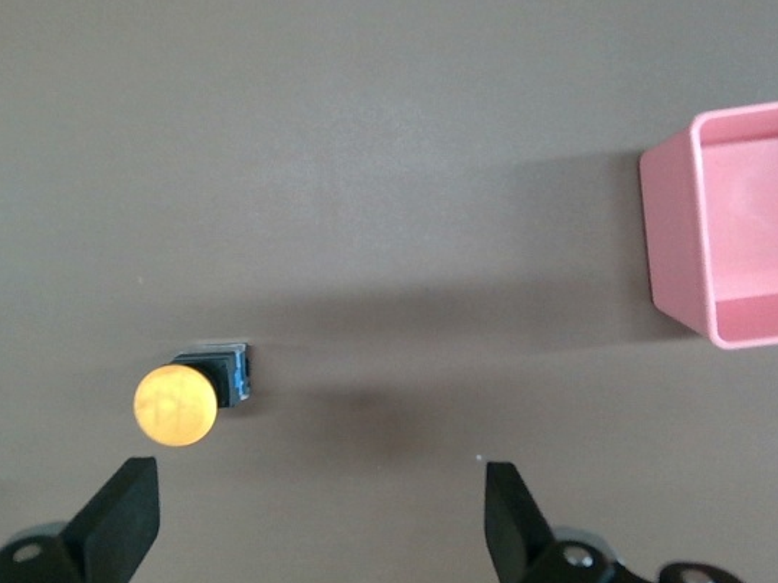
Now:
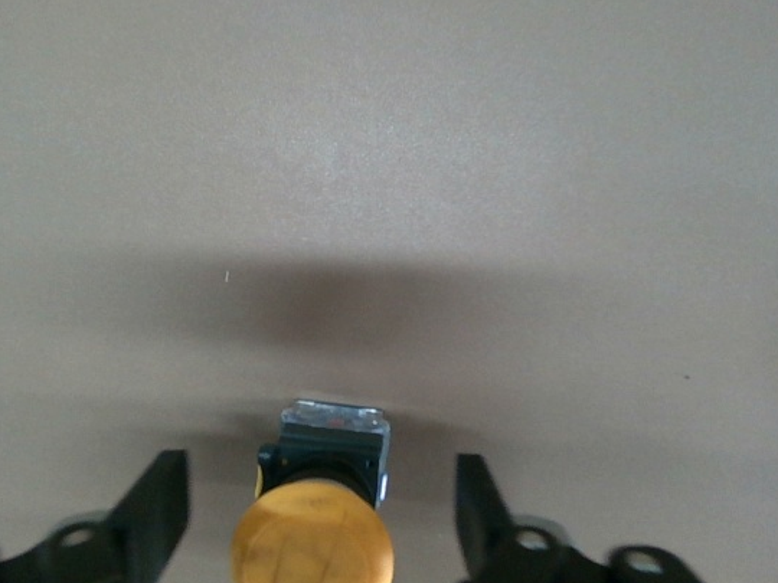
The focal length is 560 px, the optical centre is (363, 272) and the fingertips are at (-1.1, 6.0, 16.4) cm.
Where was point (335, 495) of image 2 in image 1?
[180, 369]
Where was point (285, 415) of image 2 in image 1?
[183, 351]
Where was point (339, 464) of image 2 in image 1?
[201, 365]
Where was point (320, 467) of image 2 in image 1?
[186, 365]
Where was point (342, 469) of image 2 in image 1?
[201, 367]
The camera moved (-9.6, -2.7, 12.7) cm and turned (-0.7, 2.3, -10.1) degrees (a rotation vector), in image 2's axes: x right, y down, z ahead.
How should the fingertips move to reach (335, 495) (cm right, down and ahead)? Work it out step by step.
In image 1: (180, 369)
Lens distortion: small
With the camera's turn undone = (180, 369) rotated by (0.7, -2.3, 10.1) degrees = (141, 327)
Shift in x = 141 - 335 = -194 px
Pixels from centre = 141 - 363 = -222 px
Depth = (focal length · move right - pixels from centre · move ahead) / shift = (560 · (-9.6) - (-222) · 12.7) / (-194) = (-5376 - (-2819.4)) / (-194) = -2556.6 / (-194) = 13.2 cm
Right of the camera = (x - centre x) · depth / focal length = (335 - 363) · 13.2 / 560 = -0.7 cm
Down from the camera = (y - centre y) · depth / focal length = (495 - 272) · 13.2 / 560 = 5.3 cm
From the fingertips = (right, down, depth) - fingertips = (-0.7, 5.3, 13.2) - (-1.1, 6.0, 16.4) = (0.4, -0.7, -3.2) cm
Between the fingers? maybe
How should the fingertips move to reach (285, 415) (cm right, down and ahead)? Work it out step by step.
In image 1: (183, 351)
Lens distortion: small
With the camera's turn undone = (183, 351) rotated by (0.7, -2.3, 10.1) degrees = (148, 310)
Shift in x = 148 - 285 = -137 px
Pixels from centre = 148 - 363 = -215 px
Depth = (focal length · move right - pixels from centre · move ahead) / shift = (560 · (-9.6) - (-215) · 12.7) / (-137) = (-5376 - (-2730.5)) / (-137) = -2645.5 / (-137) = 19.3 cm
Right of the camera = (x - centre x) · depth / focal length = (285 - 363) · 19.3 / 560 = -2.7 cm
Down from the camera = (y - centre y) · depth / focal length = (415 - 272) · 19.3 / 560 = 4.9 cm
From the fingertips = (right, down, depth) - fingertips = (-2.7, 4.9, 19.3) - (-1.1, 6.0, 16.4) = (-1.6, -1.1, 2.9) cm
Between the fingers? no
